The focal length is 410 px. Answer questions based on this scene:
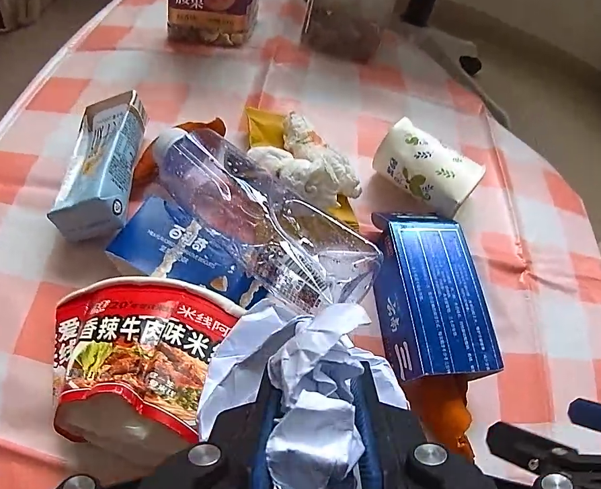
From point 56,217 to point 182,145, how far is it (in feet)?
0.33

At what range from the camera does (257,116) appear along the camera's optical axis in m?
0.35

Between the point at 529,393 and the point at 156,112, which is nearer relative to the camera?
the point at 529,393

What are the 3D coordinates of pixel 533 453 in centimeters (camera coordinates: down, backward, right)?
(9.3, -14.8, 10.5)

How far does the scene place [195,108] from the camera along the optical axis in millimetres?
368

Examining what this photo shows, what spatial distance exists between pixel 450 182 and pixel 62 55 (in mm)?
446

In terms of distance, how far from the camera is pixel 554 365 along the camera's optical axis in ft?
0.93

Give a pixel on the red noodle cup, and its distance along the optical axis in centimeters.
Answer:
[138, 348], 19.4 centimeters

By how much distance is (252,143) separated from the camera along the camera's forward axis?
13.15 inches

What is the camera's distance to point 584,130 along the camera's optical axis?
3.424 feet

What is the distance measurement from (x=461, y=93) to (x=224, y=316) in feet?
1.32

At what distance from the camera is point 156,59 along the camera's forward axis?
405mm

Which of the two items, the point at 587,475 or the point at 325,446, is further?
the point at 587,475

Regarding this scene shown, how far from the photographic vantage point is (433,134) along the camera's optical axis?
40.3cm

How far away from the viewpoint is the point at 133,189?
305 millimetres

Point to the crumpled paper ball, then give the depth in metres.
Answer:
(306, 409), 0.091 metres

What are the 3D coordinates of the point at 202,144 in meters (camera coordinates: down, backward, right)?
(-0.067, -0.267, -0.065)

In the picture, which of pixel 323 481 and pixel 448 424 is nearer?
pixel 323 481

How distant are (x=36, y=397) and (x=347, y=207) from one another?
10.22 inches
